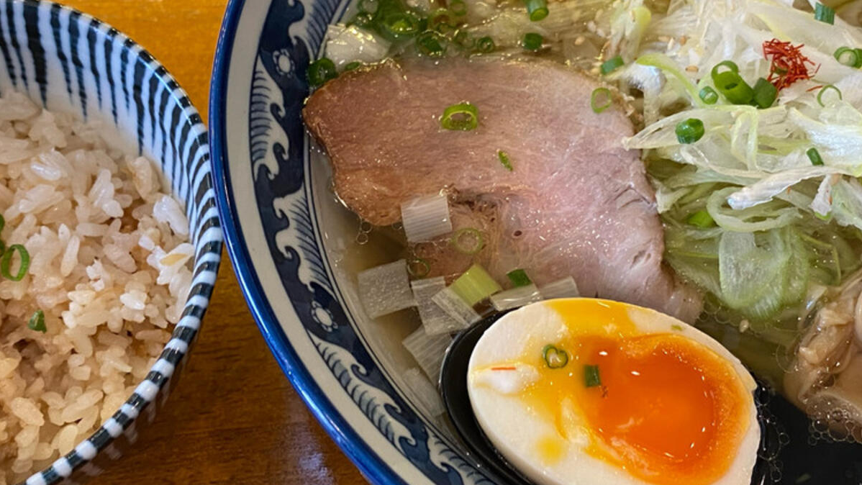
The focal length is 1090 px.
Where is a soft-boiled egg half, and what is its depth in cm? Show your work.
Position in the image: (617, 409)
Edge pixels: (473, 350), (753, 463)
Size in the image = √((753 - 473)² + (463 - 350)²) = 302 px
Physical size ≈ 5.3 cm
Depth = focal length · physical size / size in the image = 1090 · 5.3 / 302 = 19.1 cm
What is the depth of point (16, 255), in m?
0.20
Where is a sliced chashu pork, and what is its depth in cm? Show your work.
Position in the image: (492, 196)
Edge pixels: (319, 90), (699, 296)
Size in the image = √((699 - 319)² + (296 - 90)²) = 432 px
Physical size ≈ 9.2 cm
Depth = focal length · physical size / size in the image = 1090 · 9.2 / 432 = 23.2 cm
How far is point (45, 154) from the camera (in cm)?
21.4
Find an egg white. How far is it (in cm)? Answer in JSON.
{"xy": [573, 452], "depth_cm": 18.5}
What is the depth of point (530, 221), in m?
0.23
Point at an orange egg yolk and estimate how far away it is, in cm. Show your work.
Position in the image: (645, 398)
Edge pixels: (551, 345), (734, 454)
Size in the image = √((734 - 551)² + (454 - 345)²) = 213 px
Physical size ≈ 3.8 cm
Depth = focal length · physical size / size in the image = 1090 · 3.8 / 213 = 19.4 cm
